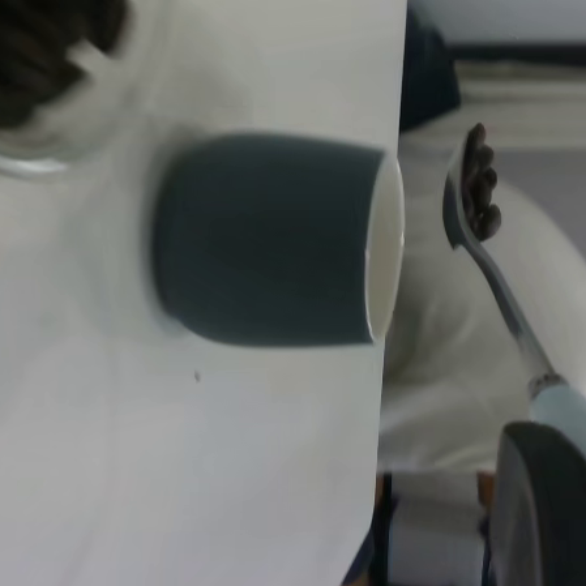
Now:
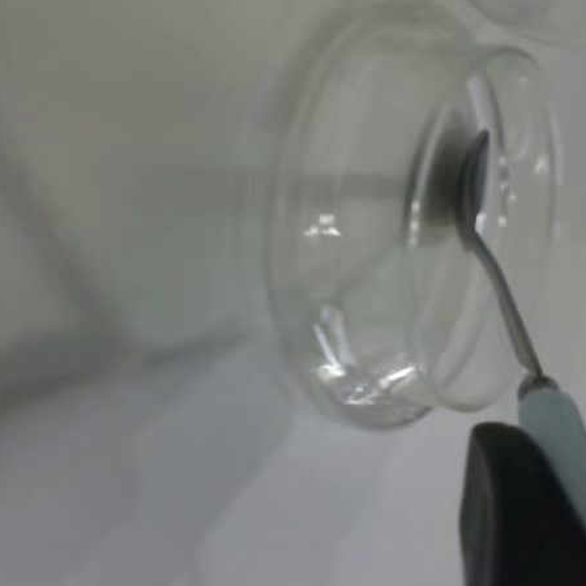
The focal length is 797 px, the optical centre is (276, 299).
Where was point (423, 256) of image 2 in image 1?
out of view
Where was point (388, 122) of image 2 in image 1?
out of view
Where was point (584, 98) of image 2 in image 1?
[46, 192]
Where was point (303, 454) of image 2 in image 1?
out of view
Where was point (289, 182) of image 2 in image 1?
out of view
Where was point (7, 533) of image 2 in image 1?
out of view
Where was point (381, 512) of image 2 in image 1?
out of view
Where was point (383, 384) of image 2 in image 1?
out of view
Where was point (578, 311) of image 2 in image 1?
[79, 416]
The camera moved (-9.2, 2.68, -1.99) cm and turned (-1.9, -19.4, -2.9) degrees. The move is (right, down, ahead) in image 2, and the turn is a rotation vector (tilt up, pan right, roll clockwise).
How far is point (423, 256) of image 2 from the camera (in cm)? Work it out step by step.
In image 1: out of view, so can't triangulate
Depth by eye ≈ 20.7 cm
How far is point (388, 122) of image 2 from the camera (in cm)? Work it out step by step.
In image 1: out of view, so can't triangulate
Depth by eye ≈ 18.4 cm
